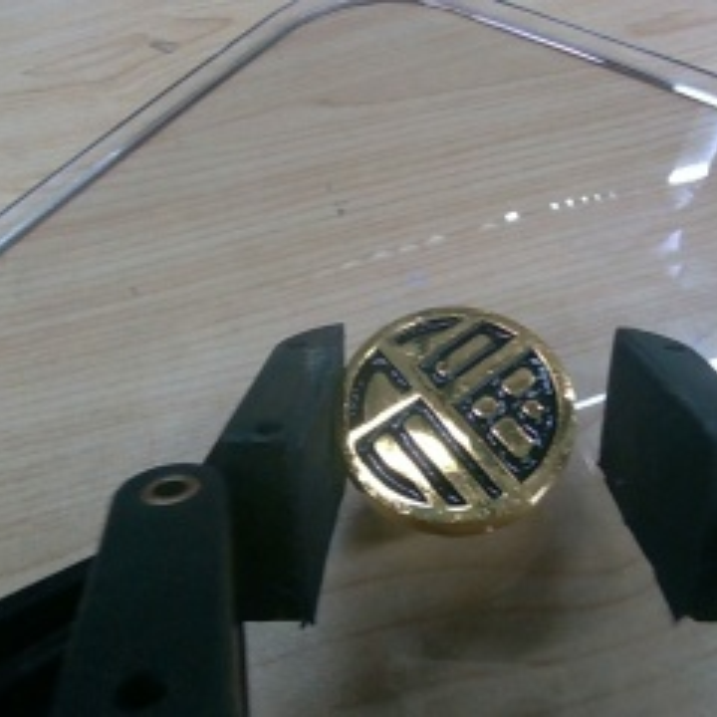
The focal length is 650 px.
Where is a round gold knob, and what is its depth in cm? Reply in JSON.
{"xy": [458, 419], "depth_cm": 8.6}
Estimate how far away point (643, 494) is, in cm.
8.7
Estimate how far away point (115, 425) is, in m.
0.13
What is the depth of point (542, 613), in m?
0.11
